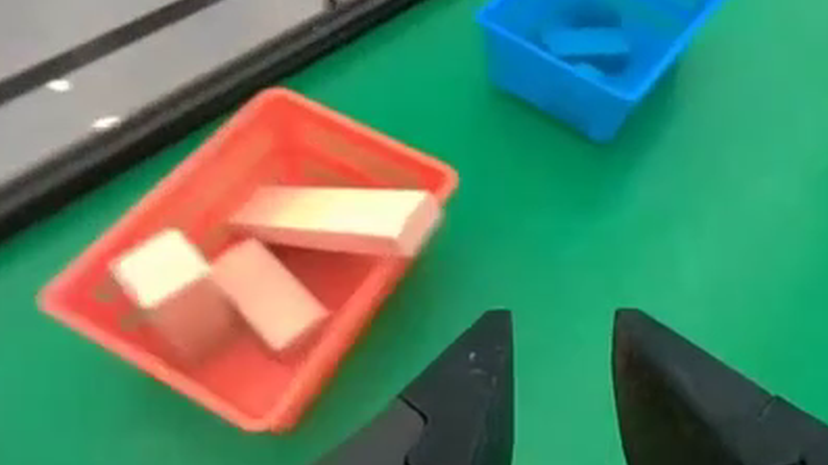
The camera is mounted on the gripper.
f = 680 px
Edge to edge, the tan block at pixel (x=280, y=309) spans 28 millimeters.
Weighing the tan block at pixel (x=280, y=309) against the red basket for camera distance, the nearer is the tan block.
